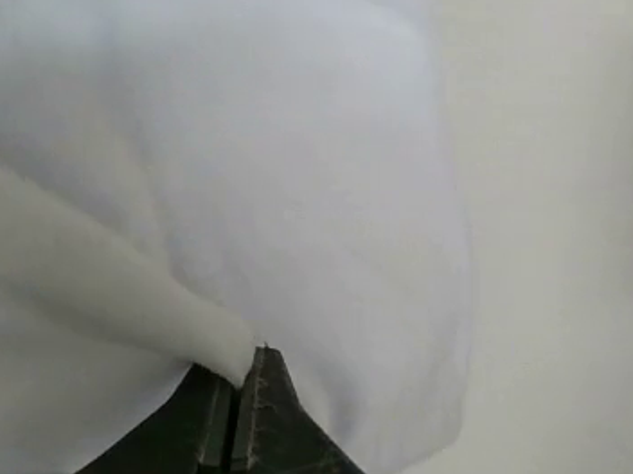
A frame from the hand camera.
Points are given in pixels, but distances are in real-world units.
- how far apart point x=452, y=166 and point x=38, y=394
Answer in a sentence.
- The actual distance between point x=452, y=166 and point x=38, y=394 is close to 14.8 cm.
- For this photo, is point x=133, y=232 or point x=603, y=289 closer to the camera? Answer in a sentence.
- Of point x=133, y=232 and point x=603, y=289, the lower depth value goes to point x=133, y=232.
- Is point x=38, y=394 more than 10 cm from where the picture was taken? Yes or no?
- yes
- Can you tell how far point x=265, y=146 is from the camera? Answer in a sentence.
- From the viewpoint of this photo, point x=265, y=146 is 20.4 cm away.
